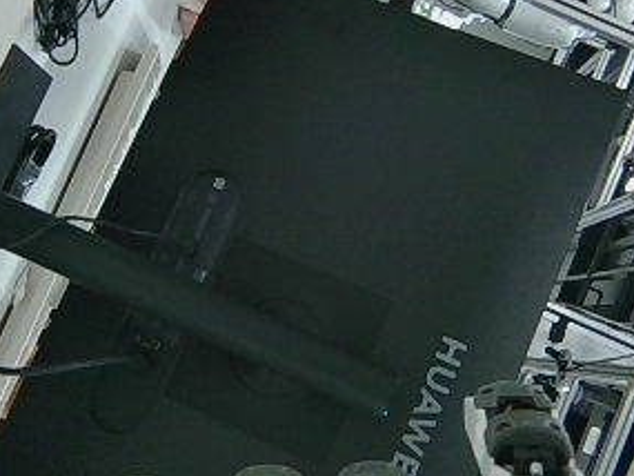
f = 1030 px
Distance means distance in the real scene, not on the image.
Next, the distance between the spot at (81,50) and the spot at (308,194).
276 mm.

Distance of the spot at (223,323) from the lens?
647 mm.

Which is more close to camera, the spot at (457,268) or the spot at (81,50)?
The spot at (457,268).

